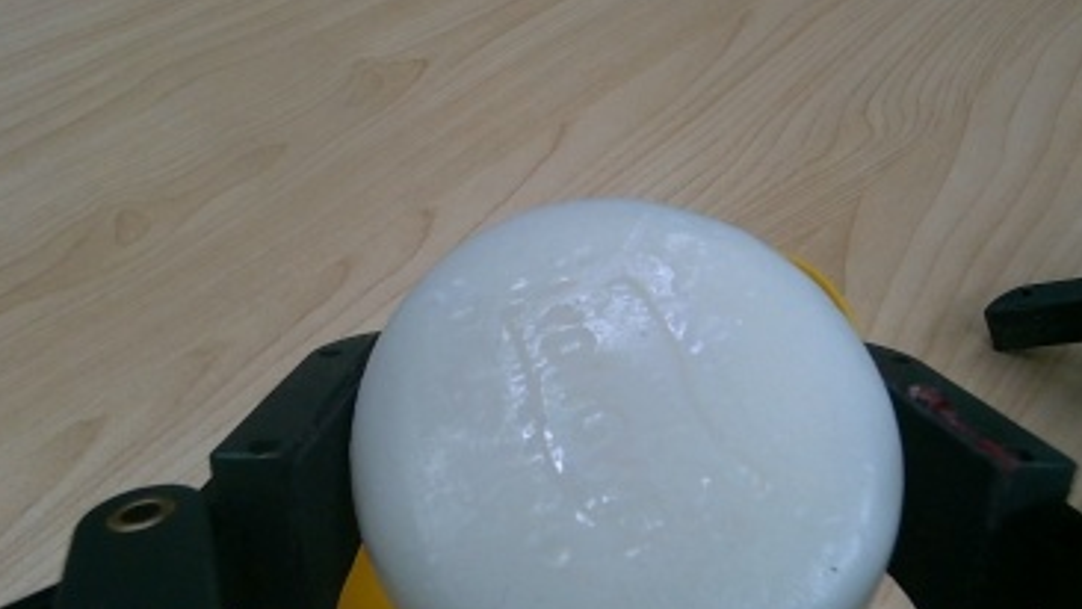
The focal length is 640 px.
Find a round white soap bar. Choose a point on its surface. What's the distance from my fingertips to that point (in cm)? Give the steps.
Where the fingertips would meet: at (596, 383), depth ≈ 11.4 cm
Round white soap bar: at (631, 462), depth ≈ 6.8 cm
Ahead = object depth - fingertip depth = 6.8 - 11.4 = -4.6 cm
Right of the fingertips ≈ 0.0 cm
Down from the fingertips ≈ 0.5 cm
Total distance = √(ahead² + right² + down²) = √((-4.6)² + 0.0² + 0.5²) = 4.6 cm
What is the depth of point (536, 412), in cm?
7.1
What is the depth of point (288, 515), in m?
0.07
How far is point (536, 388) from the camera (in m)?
0.07
